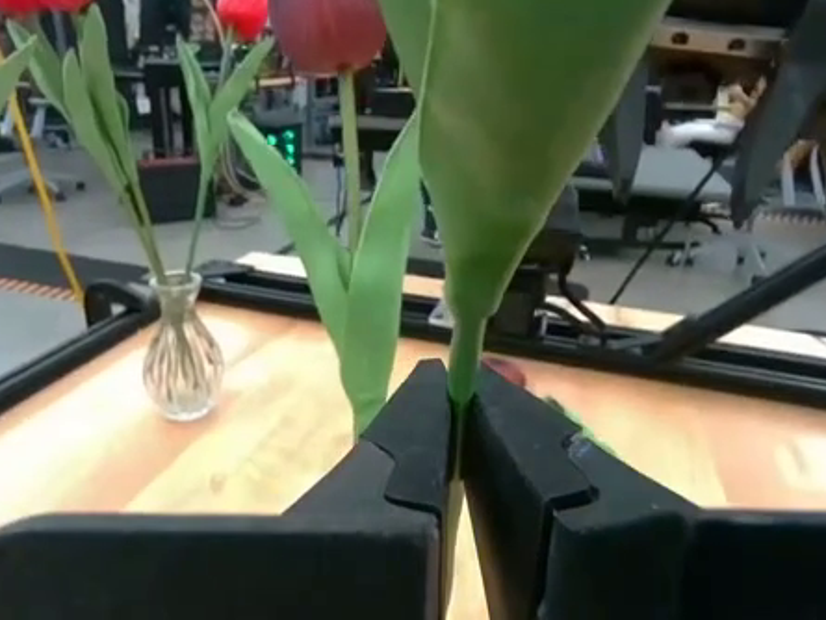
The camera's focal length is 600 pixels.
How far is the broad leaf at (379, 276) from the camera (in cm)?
18.0
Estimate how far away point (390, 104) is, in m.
1.263
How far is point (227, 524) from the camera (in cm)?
3.6
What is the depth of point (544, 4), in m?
0.066
